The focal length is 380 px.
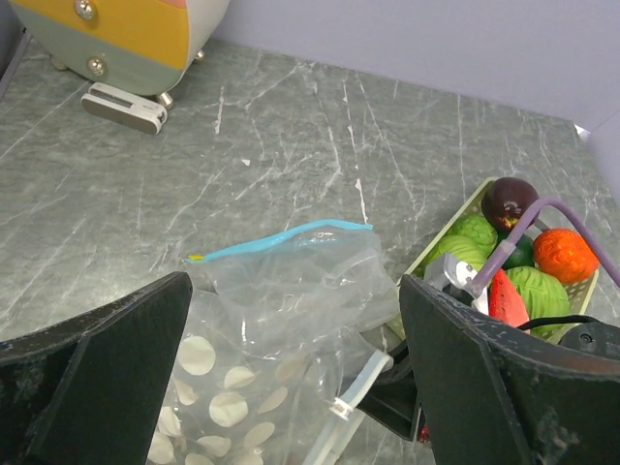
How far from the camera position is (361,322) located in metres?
0.40

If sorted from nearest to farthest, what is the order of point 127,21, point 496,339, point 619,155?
1. point 496,339
2. point 127,21
3. point 619,155

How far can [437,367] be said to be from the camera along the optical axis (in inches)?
4.59

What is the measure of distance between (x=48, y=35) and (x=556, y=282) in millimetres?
728

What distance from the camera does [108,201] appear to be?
1.532 feet

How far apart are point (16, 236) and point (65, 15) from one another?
26.7 cm

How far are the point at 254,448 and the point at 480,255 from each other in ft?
1.11

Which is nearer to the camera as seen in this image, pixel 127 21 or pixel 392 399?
pixel 392 399

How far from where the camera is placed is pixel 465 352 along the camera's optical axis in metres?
0.10

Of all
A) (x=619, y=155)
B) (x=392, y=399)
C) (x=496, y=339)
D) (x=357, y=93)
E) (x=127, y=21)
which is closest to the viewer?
(x=496, y=339)

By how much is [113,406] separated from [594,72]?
3.325 feet

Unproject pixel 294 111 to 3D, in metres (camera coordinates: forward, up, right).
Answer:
(0.639, 0.208, -0.025)

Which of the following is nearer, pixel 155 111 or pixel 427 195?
pixel 155 111

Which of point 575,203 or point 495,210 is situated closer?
point 495,210

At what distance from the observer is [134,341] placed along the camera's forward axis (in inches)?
4.44

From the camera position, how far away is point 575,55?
74.3cm

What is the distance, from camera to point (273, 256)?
0.46 m

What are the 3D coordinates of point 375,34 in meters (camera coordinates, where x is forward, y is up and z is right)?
(0.684, 0.365, 0.121)

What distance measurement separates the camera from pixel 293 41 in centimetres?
68.9

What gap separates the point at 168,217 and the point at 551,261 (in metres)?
0.51

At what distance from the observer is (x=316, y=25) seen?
0.67 metres

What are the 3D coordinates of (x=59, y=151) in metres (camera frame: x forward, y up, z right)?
(0.480, 0.107, -0.320)

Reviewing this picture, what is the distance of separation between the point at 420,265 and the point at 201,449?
31.8 cm
